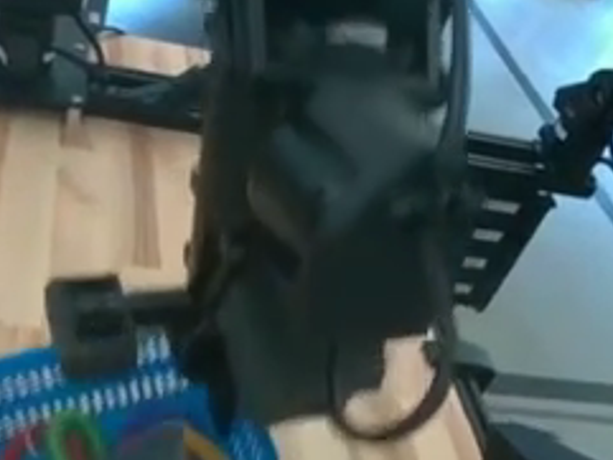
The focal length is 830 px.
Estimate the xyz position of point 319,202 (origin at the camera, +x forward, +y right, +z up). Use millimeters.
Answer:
(258, 4, 8)

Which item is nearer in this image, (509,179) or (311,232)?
(311,232)

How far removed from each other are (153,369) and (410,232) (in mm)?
185

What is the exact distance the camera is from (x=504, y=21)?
3917mm

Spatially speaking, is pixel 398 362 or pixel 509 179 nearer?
pixel 398 362

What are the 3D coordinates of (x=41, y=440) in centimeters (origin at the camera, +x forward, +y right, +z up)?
(38.7, -12.9, -10.3)

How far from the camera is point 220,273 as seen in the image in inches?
13.11

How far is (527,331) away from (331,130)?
6.776ft

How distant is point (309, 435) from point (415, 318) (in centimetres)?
30.8

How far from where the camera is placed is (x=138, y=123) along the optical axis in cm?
82.0

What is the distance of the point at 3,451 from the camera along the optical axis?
383 millimetres

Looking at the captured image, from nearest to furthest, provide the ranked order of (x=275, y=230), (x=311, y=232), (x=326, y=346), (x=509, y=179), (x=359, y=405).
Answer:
(x=311, y=232)
(x=275, y=230)
(x=326, y=346)
(x=359, y=405)
(x=509, y=179)

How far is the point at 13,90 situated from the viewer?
0.762 m

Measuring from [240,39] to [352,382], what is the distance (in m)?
0.134

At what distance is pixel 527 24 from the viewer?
3.978 meters

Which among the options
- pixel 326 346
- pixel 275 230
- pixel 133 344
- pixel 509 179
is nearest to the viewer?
pixel 275 230

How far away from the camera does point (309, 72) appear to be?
0.930 ft

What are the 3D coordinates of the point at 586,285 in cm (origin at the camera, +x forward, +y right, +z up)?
(248.7, 83.1, -17.1)

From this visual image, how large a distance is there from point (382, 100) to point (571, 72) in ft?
11.866

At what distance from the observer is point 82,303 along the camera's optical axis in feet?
1.173

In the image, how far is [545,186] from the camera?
0.951 meters

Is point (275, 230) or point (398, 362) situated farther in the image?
point (398, 362)

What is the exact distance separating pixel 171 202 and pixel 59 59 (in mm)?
189
